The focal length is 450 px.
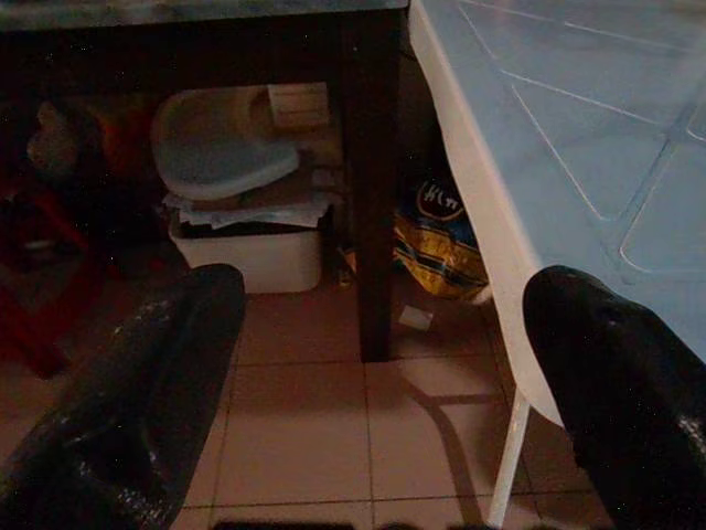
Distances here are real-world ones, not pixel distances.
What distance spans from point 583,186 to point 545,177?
1.7 cm

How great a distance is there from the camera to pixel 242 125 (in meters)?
0.96

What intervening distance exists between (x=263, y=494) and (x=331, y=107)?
2.432 ft

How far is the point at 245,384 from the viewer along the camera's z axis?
0.87 metres

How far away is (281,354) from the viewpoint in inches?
35.81

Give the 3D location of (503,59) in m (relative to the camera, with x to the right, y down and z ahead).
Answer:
(0.100, -0.137, 0.298)

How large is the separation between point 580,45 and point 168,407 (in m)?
0.35

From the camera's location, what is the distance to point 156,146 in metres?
0.93

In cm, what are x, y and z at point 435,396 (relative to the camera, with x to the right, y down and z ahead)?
(15.2, 24.6, 84.2)

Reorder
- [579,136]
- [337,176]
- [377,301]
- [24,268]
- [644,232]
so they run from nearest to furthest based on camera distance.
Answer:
[644,232]
[579,136]
[377,301]
[337,176]
[24,268]

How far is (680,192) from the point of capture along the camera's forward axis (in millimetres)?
198

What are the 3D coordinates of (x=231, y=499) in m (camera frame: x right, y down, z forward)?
(-0.203, 0.389, 0.745)

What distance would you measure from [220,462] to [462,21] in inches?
29.99

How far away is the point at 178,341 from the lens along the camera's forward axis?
0.07 metres

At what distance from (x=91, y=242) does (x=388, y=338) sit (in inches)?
26.33

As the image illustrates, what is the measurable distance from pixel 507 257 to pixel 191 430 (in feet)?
0.52

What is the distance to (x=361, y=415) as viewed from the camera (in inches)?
32.60

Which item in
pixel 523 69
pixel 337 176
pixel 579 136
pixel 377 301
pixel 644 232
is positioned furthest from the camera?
pixel 337 176

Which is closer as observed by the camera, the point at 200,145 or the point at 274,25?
the point at 274,25

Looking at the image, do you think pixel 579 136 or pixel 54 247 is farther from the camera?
pixel 54 247

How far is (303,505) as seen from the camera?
2.416 feet

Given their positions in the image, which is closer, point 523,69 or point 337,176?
point 523,69

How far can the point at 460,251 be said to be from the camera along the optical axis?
2.628 feet
